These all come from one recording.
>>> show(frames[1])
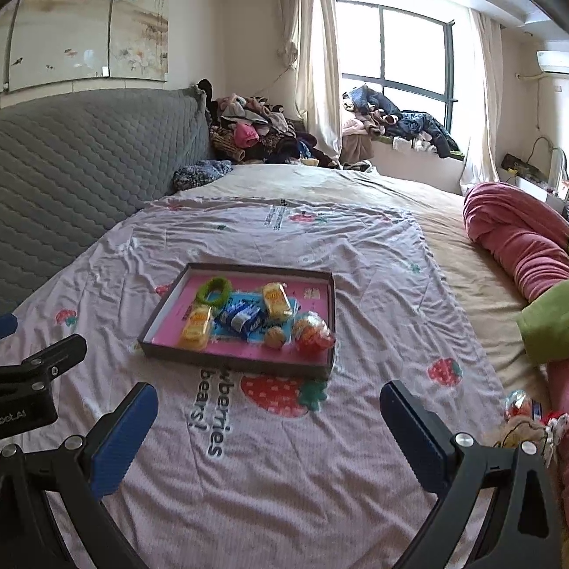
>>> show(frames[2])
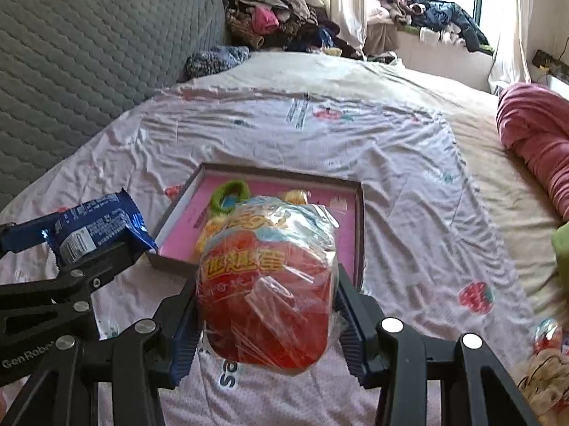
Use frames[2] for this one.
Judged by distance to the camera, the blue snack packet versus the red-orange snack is farther.
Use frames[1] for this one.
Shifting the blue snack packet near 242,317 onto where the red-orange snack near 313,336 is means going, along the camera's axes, 4.1in to the right, 1.0in down and 2.3in back.
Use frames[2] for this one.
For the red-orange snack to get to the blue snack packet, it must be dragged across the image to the left.
